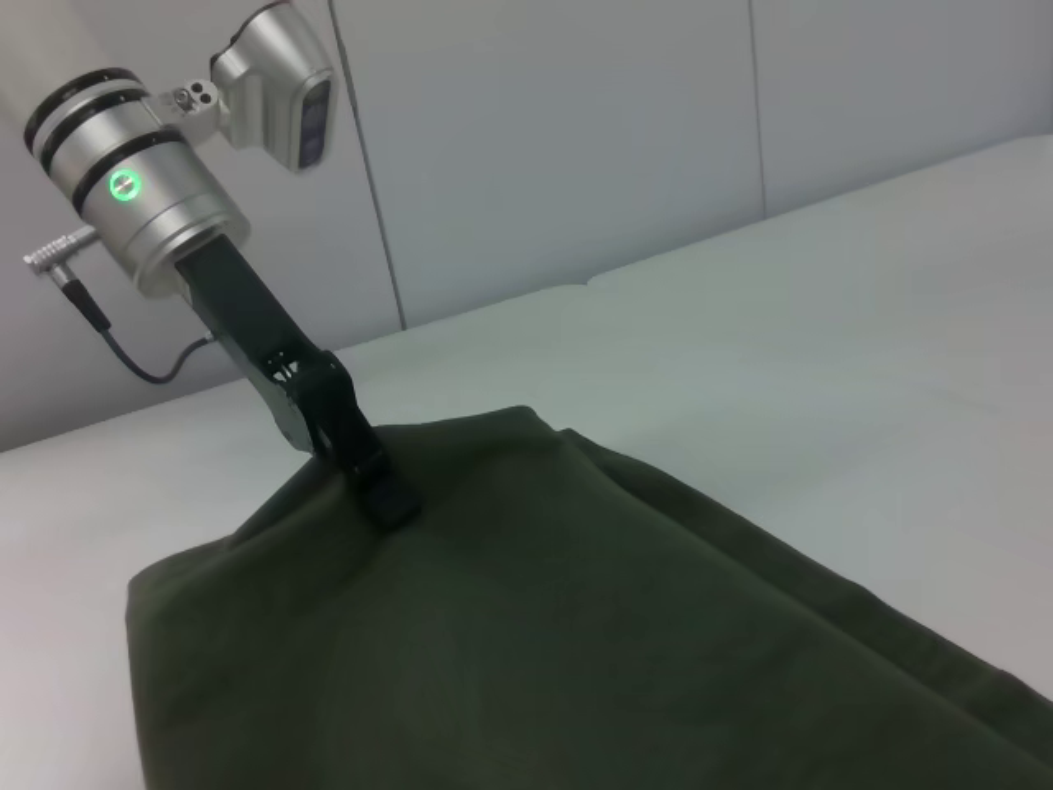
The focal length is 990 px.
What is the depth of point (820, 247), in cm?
83.8
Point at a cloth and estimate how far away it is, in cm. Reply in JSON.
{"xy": [576, 624], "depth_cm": 38.5}
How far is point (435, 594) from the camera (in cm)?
41.8
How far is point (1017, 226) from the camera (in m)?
0.796
